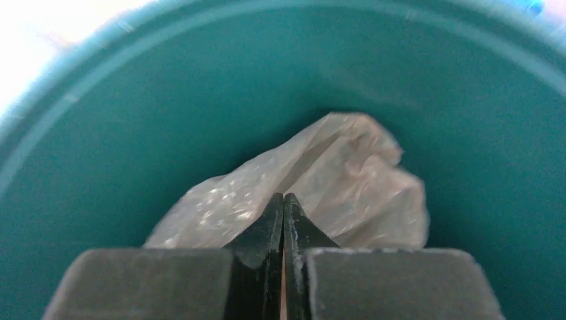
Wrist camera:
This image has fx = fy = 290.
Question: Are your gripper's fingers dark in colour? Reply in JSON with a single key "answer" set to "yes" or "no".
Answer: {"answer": "yes"}

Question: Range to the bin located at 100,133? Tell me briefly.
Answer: Estimated at 4.7 in.

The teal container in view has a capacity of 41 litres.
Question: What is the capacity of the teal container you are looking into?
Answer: 41 litres

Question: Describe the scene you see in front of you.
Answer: My dark gripper is pointing into a rounded, dark teal container. A crumpled, thin, see-through plastic sheet or bag in a greyish tone lies inside it. The area beyond the rim is bright and blurry.

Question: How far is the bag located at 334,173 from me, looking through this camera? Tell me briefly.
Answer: The camera is 5.5 in from the bag located at 334,173.

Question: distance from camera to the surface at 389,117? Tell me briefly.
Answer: Looks like 5.6 in.

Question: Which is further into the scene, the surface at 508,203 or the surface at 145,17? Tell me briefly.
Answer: The surface at 508,203, it's more distant.

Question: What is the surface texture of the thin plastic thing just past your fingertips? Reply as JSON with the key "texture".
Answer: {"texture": "wrinkled"}

